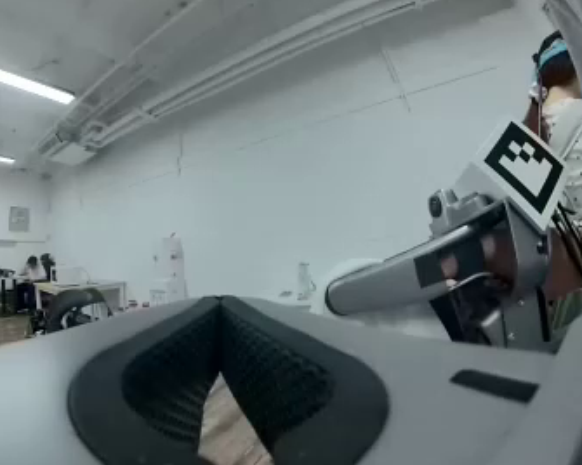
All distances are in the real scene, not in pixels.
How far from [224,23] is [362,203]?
8.590 ft

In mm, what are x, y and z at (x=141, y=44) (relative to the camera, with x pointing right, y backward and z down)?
(-1268, -1666, -1666)

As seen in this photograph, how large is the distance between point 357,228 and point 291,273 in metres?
0.72

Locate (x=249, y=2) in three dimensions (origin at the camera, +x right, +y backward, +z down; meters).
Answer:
(-0.266, -1.814, -2.096)

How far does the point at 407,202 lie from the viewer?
7.054 feet

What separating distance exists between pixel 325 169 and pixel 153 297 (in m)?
2.28

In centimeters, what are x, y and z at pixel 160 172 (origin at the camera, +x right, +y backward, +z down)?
(-169.8, -308.1, -75.7)

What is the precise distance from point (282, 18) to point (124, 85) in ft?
7.18

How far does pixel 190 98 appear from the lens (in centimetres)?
234.8

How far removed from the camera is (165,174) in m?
3.06

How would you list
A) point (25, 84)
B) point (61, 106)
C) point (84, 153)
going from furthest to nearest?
point (84, 153) → point (61, 106) → point (25, 84)

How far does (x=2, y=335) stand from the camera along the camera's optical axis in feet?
7.50

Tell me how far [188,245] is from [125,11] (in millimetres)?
2820

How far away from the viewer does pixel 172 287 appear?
2.71 meters

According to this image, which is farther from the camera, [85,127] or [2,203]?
[2,203]

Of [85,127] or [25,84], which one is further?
[85,127]

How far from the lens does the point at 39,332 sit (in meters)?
2.45

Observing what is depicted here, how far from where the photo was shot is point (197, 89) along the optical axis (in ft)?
7.38

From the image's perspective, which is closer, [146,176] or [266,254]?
[266,254]

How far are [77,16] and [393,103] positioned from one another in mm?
3375

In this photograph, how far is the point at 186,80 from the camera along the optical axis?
2168 mm

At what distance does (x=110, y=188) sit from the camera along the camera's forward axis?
3515 millimetres

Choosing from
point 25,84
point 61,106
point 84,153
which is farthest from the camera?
point 84,153
